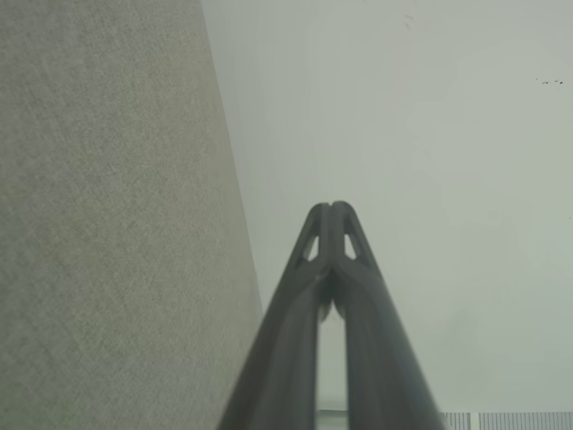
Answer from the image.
Identify whichever of pixel [104, 68] and pixel [3, 3] lies farther from the camera.
=> pixel [104, 68]
Identify whichever of pixel [466, 123] and pixel [34, 309] lies farther from the camera.
=> pixel [466, 123]
Identify whichever of pixel [434, 309] and pixel [569, 86] lies farther from the camera.
=> pixel [434, 309]
Give the depth of pixel [115, 116] relative to the camera. Give it in centimetres. Just the number.
=> 22.4
